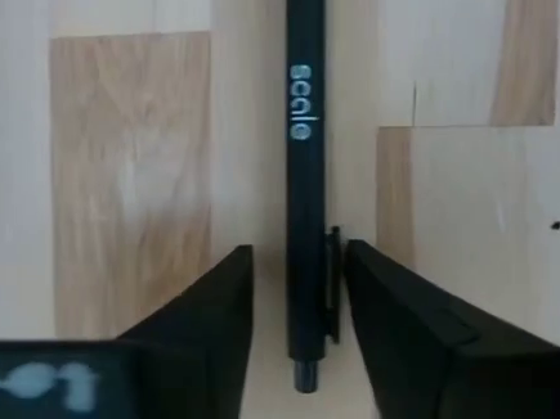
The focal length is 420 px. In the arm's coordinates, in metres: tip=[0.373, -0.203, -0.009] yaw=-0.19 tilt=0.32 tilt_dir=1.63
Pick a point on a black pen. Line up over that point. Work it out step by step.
Black pen: pixel (307, 151)
Spot straight below the gripper: (304, 263)
Gap right in the picture ~ 0.001 m
Gap up in the picture ~ 0.029 m
Picture right, in the arm's axes = (cos(yaw), sin(yaw)) = (cos(-0.19), sin(-0.19)) = (0.982, -0.189)
Picture up, in the arm's axes = (-sin(yaw), cos(yaw)) = (0.189, 0.982)
Move = gap right * picture right + gap up * picture up = 0.001 * (0.982, -0.189) + 0.029 * (0.189, 0.982) = (0.006, 0.028) m
Target = tip + move = (0.373, -0.203) + (0.006, 0.028) = (0.379, -0.175) m
Length of the move = sqrt(0.006**2 + 0.028**2) = 0.029 m
Lined up to begin with (within 0.02 m)? 0.029 >= 0.02, so no
